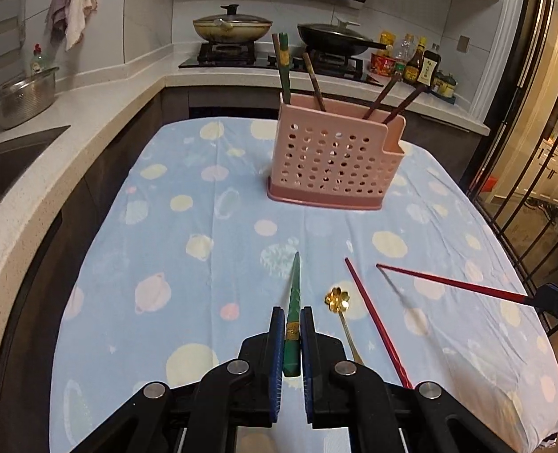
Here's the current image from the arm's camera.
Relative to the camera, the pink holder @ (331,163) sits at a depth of 0.360 m.
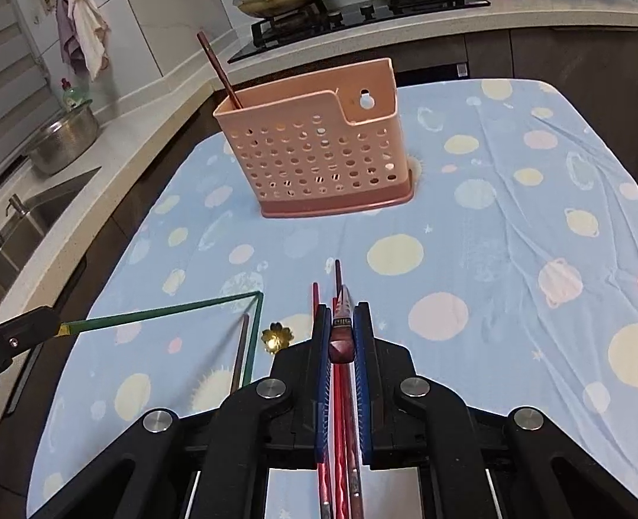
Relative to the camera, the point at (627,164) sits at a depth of 0.857 m.
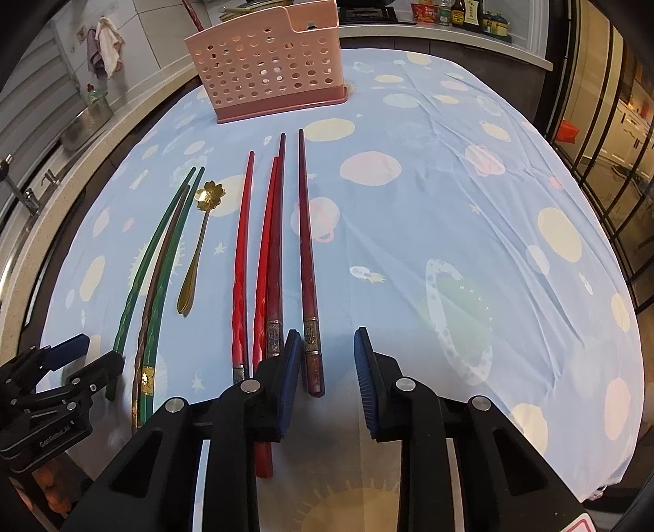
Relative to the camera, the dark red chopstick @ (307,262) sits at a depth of 0.152 m.
